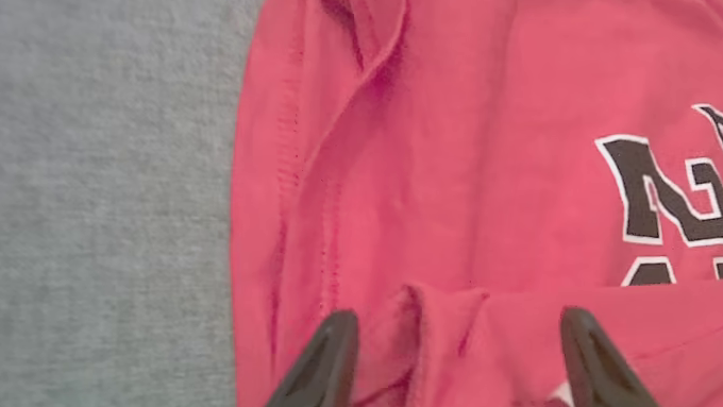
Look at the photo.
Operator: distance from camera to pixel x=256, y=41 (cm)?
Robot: It's about 16.0cm away.
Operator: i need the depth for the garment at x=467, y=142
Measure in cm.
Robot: The depth is 14.8cm.
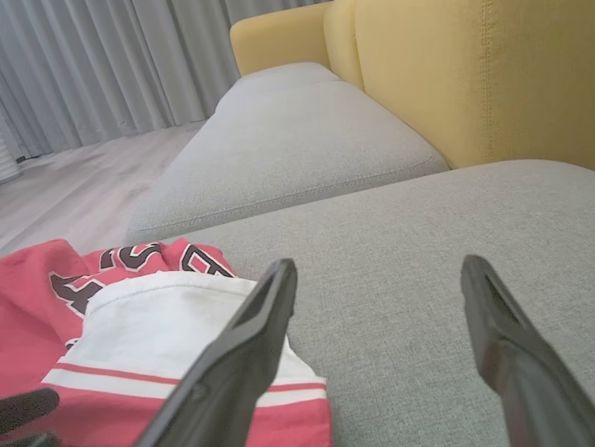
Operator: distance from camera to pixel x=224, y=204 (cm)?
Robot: It's about 67.4cm away.
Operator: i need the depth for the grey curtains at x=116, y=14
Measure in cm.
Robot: The depth is 344.6cm.
